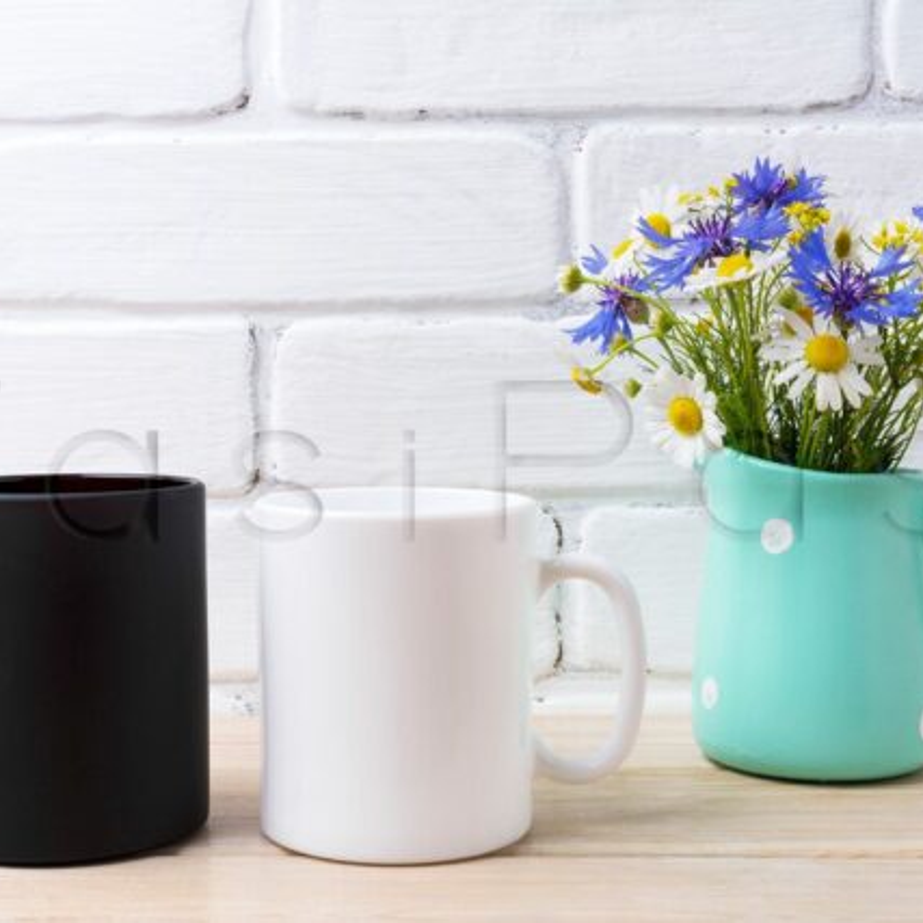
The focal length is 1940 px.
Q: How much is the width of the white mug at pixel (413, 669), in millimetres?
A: 97
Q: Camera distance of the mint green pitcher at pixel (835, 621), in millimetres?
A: 555
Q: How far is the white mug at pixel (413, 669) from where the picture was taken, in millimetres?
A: 489
